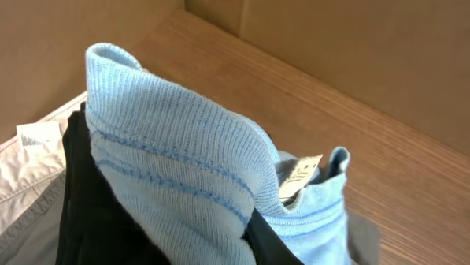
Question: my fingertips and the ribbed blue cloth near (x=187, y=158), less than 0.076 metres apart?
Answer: yes

